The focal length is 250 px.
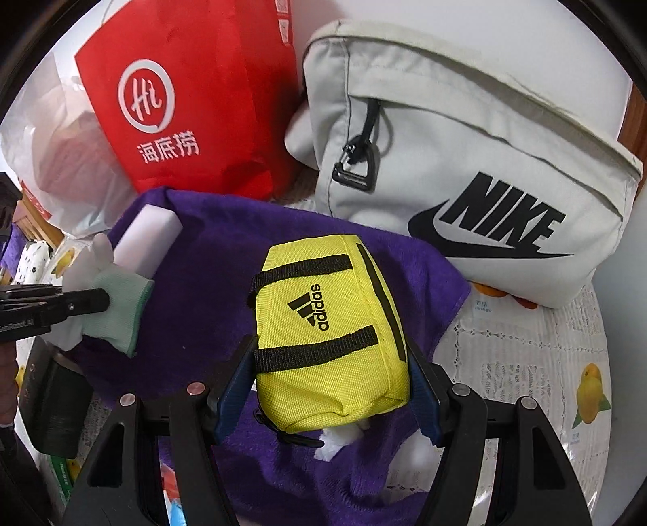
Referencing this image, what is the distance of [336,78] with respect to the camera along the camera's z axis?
0.133 m

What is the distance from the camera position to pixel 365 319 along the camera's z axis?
4.26 inches

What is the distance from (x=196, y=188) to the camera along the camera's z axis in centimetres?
23.4

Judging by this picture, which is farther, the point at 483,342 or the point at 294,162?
the point at 294,162

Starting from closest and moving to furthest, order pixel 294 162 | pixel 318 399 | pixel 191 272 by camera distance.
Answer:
pixel 318 399 < pixel 191 272 < pixel 294 162

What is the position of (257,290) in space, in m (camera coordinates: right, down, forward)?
(-0.037, 0.008, 0.128)

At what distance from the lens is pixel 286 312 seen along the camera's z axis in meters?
0.115

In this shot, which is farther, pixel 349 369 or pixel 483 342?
pixel 483 342

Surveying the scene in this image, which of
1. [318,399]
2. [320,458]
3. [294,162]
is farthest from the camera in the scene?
[294,162]

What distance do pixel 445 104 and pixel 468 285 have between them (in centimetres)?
12.1

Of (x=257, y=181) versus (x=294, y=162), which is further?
(x=294, y=162)

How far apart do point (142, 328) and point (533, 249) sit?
32.7 cm

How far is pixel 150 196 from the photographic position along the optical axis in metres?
0.232

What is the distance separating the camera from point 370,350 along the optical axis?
0.319 ft

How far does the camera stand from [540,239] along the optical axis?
12.9 cm

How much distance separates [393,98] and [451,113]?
0.037 metres

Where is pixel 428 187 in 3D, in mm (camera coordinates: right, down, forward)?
(63, -55, 142)

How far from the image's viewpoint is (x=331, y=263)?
0.133 metres

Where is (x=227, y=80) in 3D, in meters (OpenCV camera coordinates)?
(-0.079, -0.151, 0.137)

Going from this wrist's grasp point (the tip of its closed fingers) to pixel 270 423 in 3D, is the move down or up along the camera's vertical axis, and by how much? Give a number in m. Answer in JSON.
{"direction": "down", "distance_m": 0.024}

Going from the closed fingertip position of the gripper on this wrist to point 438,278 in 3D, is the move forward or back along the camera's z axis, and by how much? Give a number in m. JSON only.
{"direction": "forward", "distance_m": 0.028}

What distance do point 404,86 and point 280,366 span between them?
16.7 centimetres

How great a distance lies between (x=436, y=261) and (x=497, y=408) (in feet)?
0.375

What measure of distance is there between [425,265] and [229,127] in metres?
0.193

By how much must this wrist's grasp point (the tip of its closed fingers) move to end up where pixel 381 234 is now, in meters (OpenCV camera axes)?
(0.038, -0.066, 0.050)

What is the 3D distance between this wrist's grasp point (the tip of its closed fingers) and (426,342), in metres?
0.066

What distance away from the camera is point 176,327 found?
0.177 meters
